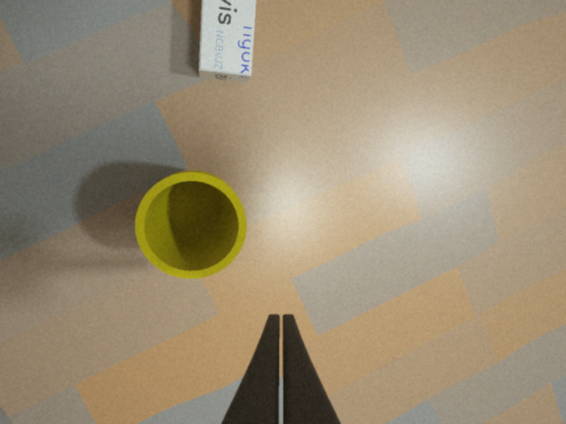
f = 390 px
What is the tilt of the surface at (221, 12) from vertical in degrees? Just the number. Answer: 90
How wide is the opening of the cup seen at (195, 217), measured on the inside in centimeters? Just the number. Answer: 4.1
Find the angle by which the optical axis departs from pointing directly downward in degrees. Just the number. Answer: 15
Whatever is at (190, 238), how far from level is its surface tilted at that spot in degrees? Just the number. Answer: 78
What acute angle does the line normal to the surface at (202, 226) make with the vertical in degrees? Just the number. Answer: 0
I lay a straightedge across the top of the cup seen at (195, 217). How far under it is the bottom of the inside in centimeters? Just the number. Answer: 5.2
